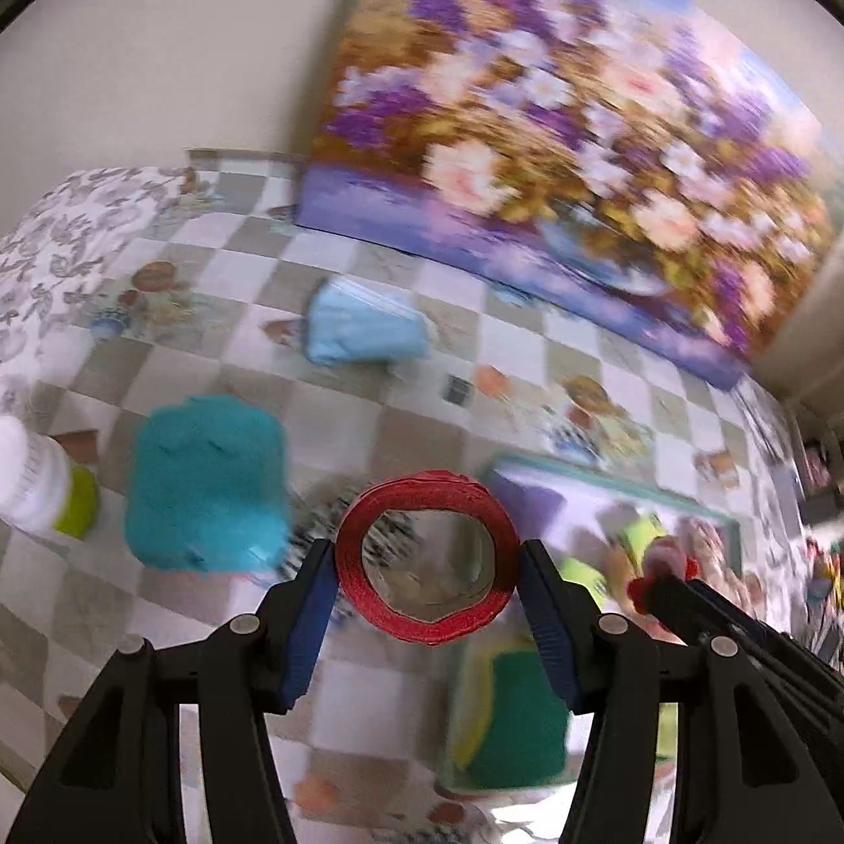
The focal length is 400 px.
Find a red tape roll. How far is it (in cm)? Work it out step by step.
Pixel: (354, 559)
Edge pixels: (342, 591), (512, 523)
Apparent span = √((512 - 342)² + (591 - 523)²) = 183 px
Physical span ≈ 5.5 cm
Depth = focal length × physical span / apparent span = 400 × 5.5 / 183 = 12.0 cm
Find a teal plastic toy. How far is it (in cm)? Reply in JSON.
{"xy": [205, 481], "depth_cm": 15.9}
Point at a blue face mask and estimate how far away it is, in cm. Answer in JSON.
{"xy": [360, 324], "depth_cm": 29.0}
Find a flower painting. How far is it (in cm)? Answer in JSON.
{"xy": [556, 163], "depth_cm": 28.2}
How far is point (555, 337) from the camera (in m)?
0.373
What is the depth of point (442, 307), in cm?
35.1
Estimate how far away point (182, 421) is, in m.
0.167
